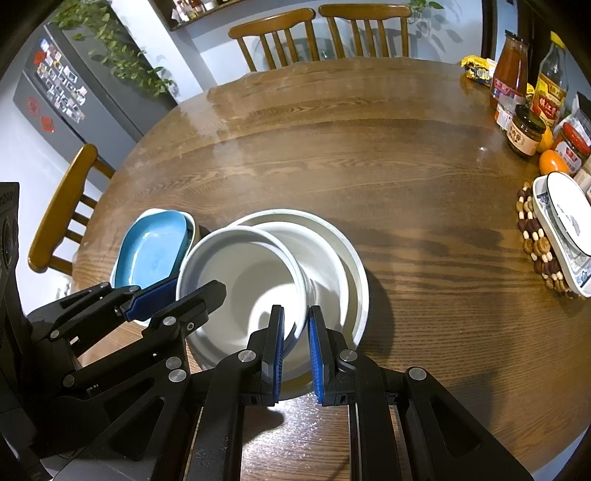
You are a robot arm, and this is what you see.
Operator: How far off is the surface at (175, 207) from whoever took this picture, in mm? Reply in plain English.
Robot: From where the picture was taken, the surface at (175, 207) is about 314 mm away.
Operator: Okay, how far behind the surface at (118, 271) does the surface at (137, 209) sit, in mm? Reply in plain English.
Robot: Subtracting the depth of the surface at (118, 271) from that of the surface at (137, 209) gives 98 mm.
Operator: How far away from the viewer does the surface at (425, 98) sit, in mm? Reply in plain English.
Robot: In camera coordinates, the surface at (425, 98) has a depth of 283 mm.
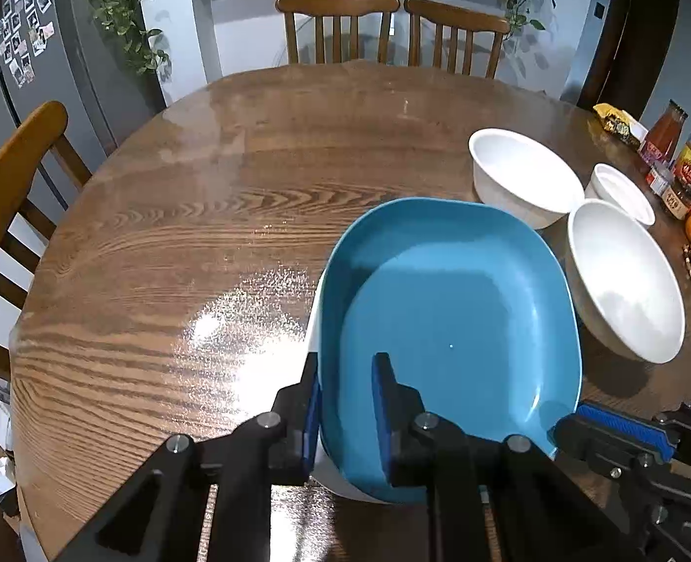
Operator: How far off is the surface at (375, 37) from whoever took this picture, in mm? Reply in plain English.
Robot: From where the picture was taken, the surface at (375, 37) is about 937 mm away.
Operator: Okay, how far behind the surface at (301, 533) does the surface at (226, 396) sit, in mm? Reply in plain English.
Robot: Subtracting the depth of the surface at (301, 533) from that of the surface at (226, 396) gives 42 mm.
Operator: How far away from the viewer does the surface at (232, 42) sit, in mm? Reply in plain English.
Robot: In camera coordinates, the surface at (232, 42) has a depth of 973 mm.
